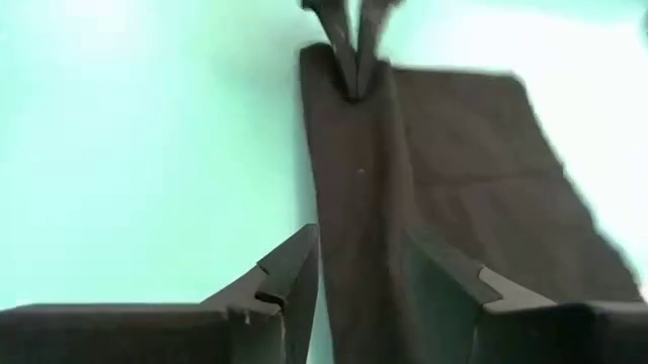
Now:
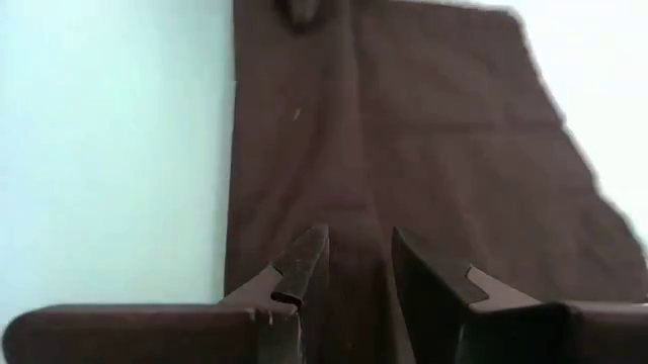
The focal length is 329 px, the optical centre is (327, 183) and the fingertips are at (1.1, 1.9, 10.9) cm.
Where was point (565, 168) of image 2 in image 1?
[566, 208]
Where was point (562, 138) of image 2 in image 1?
[563, 182]
